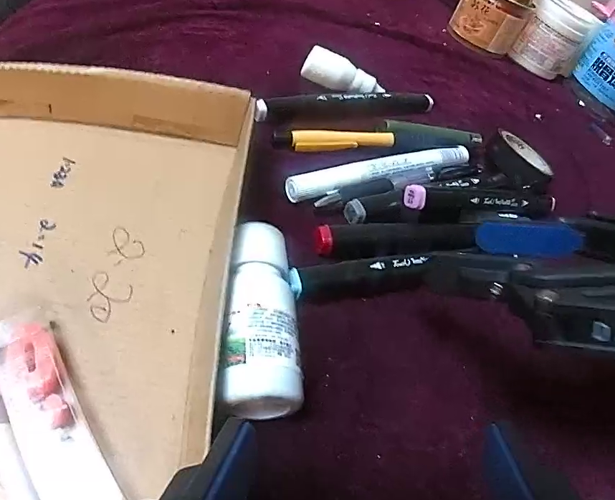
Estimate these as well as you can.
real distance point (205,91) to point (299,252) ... 106 mm
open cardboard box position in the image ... (102,111)
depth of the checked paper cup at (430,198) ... Not in frame
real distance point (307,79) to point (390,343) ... 210 mm
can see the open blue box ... No
